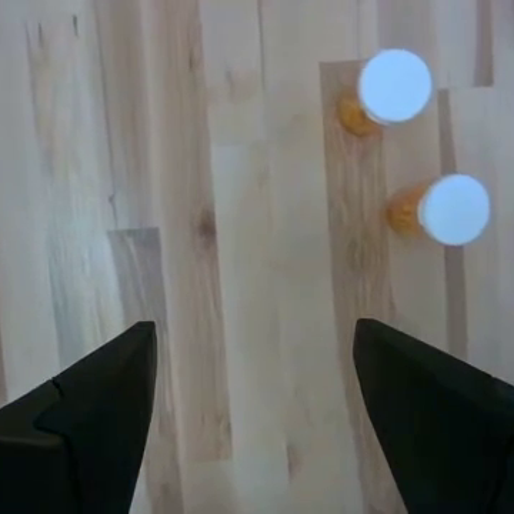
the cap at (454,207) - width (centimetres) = 4.6
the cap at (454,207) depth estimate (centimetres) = 29.2
